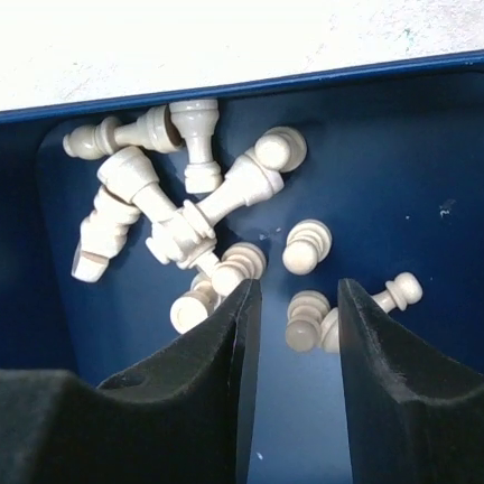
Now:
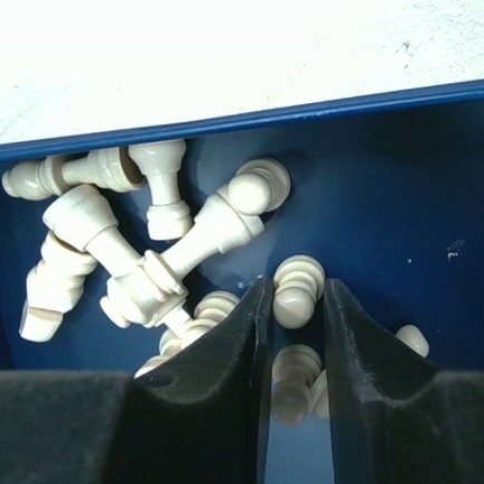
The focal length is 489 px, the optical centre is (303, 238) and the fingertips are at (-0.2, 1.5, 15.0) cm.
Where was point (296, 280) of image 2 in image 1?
[306, 236]
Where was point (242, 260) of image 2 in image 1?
[263, 215]
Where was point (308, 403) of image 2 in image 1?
[318, 335]
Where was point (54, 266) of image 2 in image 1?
[104, 215]
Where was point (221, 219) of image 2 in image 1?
[247, 176]
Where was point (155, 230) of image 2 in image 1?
[191, 184]
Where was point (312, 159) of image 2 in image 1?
[324, 127]
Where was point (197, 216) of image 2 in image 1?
[227, 174]
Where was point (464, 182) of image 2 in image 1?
[454, 148]
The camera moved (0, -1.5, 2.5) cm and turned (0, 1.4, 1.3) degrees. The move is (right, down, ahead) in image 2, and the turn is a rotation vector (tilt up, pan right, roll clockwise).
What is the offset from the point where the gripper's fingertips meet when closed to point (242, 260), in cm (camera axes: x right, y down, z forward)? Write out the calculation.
In image 1: (263, 215)
Lens distortion: small
With the camera's turn undone = (263, 215) rotated by (0, -1.4, -1.3) degrees = (250, 216)
Disparity in y = 216 - 260 = -44 px
Pixels from centre = 216 - 238 = -22 px
Depth = (focal length * move down - pixels from centre * move ahead) / disparity = (489 * (-1.5) - (-22) * 2.5) / (-44) = (-733.5 - (-55)) / (-44) = -678.5 / (-44) = 15.4 cm
Right of the camera = (x - centre x) * depth / focal length = (242 - 303) * 15.4 / 489 = -1.9 cm
Down from the camera = (y - centre y) * depth / focal length = (260 - 238) * 15.4 / 489 = 0.7 cm
Offset = (right, down, depth) - fingertips = (-1.9, 0.7, 15.4) - (-0.2, 1.5, 15.0) = (-1.7, -0.8, 0.4) cm
Between the fingers? maybe
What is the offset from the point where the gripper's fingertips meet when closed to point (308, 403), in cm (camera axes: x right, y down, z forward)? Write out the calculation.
In image 1: (318, 335)
Lens distortion: small
With the camera's turn undone = (318, 335) rotated by (0, -1.4, -1.3) degrees = (308, 335)
Disparity in y = 335 - 403 = -68 px
Pixels from centre = 335 - 238 = 97 px
Depth = (focal length * move down - pixels from centre * move ahead) / disparity = (489 * (-1.5) - 97 * 2.5) / (-68) = (-733.5 - 242.5) / (-68) = -976 / (-68) = 14.4 cm
Right of the camera = (x - centre x) * depth / focal length = (308 - 303) * 14.4 / 489 = 0.1 cm
Down from the camera = (y - centre y) * depth / focal length = (403 - 238) * 14.4 / 489 = 4.9 cm
Offset = (right, down, depth) - fingertips = (0.1, 4.9, 14.4) - (-0.2, 1.5, 15.0) = (0.3, 3.4, -0.6) cm
Between the fingers? maybe
